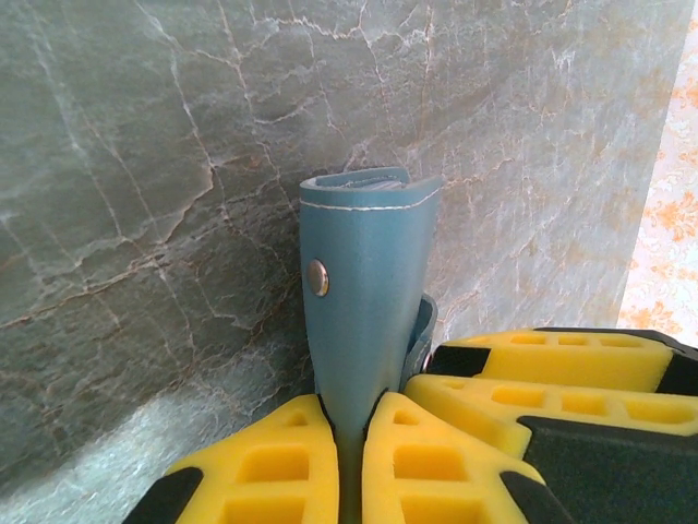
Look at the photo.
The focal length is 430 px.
How far off is the metal stud located at column 317, row 277 from whoever took this picture? Roughly is fine.
=> 0.07m
Quick one: depth of the surface at column 677, row 21? Roughly is fine.
=> 0.40m
Please estimate how far the surface at column 160, row 440 lies from the surface at column 321, row 270. Roughly is fine.
=> 0.06m
How far into the scene is the surface at column 589, row 56, counting from the camera? Roughly is fine.
=> 0.25m
From this vantage point, how far off is the surface at column 33, row 33? Roughly is fine.
=> 0.07m
How much is the distance from the surface at column 677, row 21 to the surface at column 589, row 56? Roughly is fine.
=> 0.25m
Where along the depth axis is the surface at column 160, row 440, counting from the camera? Roughly is fine.
=> 0.10m
